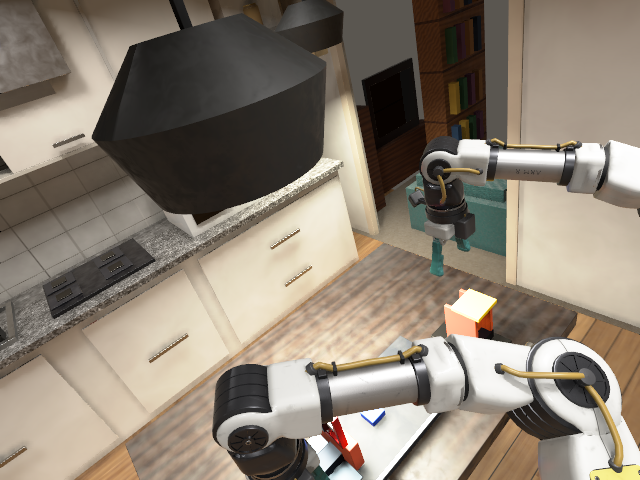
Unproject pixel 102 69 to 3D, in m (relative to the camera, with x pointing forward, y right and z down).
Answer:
(2.059, -1.172, -0.919)

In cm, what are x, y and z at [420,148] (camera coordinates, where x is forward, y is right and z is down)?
(443.4, 116.6, -106.2)

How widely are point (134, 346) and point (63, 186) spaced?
1.067 meters

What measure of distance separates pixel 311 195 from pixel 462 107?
190.1cm

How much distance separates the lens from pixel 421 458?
0.855m

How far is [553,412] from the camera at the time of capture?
0.353m

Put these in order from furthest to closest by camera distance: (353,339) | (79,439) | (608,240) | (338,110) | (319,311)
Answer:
(338,110)
(79,439)
(608,240)
(319,311)
(353,339)

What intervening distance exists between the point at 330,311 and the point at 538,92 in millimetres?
1551

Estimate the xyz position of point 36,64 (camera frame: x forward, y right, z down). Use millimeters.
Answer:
(1821, -1351, -837)

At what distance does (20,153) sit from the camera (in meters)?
1.934

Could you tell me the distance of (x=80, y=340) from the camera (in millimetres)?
2044

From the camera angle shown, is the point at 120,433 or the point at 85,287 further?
the point at 120,433

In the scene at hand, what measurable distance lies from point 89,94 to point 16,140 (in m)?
0.423

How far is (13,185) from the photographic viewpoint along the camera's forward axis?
217.4 cm

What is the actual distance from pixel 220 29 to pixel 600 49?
5.949 feet

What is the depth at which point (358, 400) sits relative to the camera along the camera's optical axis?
366 millimetres

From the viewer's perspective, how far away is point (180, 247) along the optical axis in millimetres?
2315

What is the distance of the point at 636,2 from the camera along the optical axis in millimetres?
1479

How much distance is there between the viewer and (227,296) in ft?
8.360

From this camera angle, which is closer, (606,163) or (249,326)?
(606,163)

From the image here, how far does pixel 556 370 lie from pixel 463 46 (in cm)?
365.6

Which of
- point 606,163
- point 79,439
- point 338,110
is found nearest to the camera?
point 606,163

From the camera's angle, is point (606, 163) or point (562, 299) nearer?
point (606, 163)
